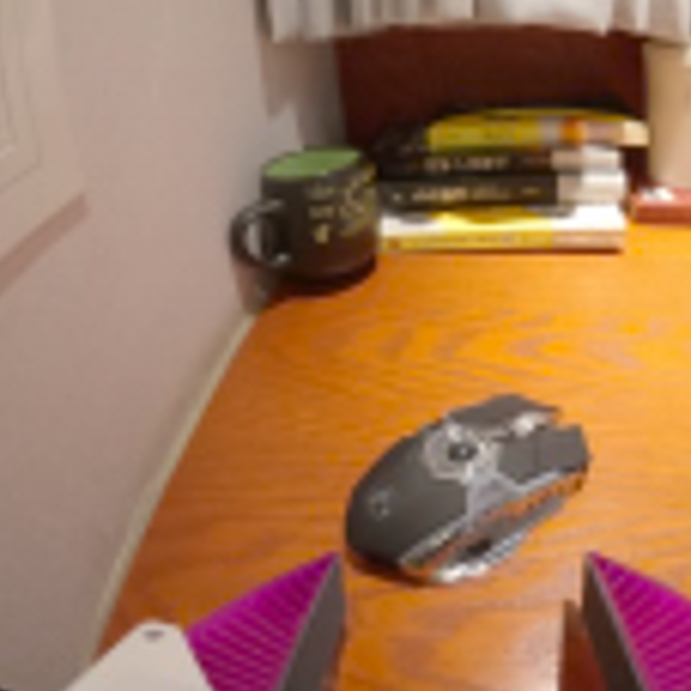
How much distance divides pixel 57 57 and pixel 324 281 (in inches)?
11.54

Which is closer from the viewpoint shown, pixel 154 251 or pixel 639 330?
pixel 154 251

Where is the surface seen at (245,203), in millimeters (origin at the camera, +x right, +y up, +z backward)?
(-82, 111, -405)

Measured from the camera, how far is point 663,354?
0.975 feet

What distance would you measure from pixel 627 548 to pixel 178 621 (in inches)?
8.40

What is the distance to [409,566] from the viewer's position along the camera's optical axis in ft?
0.68

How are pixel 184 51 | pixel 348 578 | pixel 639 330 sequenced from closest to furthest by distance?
pixel 348 578, pixel 184 51, pixel 639 330

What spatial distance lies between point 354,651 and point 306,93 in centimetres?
49.3

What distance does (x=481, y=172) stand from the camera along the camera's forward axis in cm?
44.6

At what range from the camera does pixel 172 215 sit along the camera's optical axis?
31.2 centimetres

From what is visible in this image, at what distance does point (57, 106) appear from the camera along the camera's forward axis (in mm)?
199

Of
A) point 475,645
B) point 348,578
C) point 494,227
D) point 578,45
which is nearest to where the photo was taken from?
point 475,645

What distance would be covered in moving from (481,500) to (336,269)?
0.24 metres

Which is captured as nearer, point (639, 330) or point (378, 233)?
point (639, 330)

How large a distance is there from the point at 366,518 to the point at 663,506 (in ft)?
0.47

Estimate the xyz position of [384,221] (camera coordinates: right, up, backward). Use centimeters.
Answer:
(3.3, 11.3, -47.3)

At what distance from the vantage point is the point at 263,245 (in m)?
0.43

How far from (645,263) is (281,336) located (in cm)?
30.1

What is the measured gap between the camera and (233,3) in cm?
33.8

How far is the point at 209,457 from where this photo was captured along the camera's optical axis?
12.02 inches

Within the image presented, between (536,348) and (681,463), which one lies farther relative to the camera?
(536,348)

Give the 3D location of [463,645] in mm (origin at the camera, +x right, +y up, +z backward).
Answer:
(43, -122, -187)

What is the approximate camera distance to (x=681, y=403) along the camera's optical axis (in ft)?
0.86
